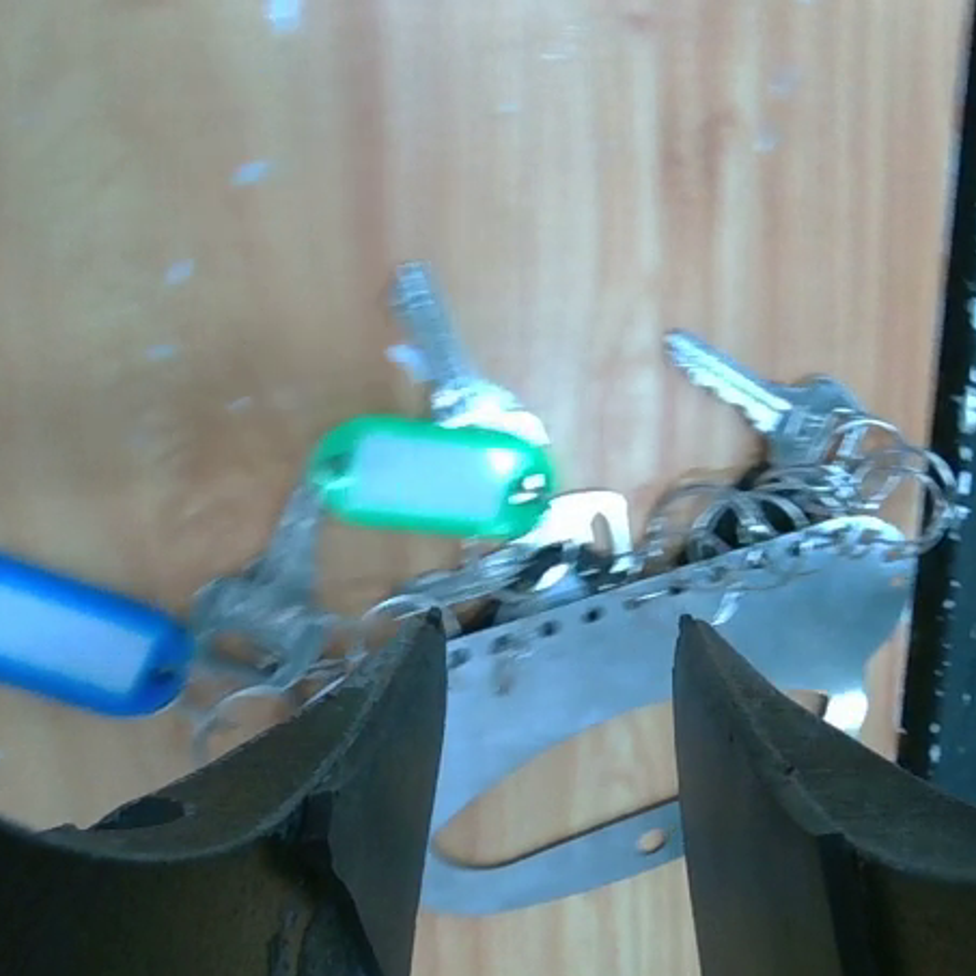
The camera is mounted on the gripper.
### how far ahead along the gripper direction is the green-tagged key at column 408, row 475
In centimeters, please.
4.0 cm

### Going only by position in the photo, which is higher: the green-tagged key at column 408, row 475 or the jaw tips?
the green-tagged key at column 408, row 475

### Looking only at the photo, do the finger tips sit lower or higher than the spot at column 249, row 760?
higher

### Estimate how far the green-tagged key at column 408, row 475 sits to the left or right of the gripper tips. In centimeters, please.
3.0 cm to the left

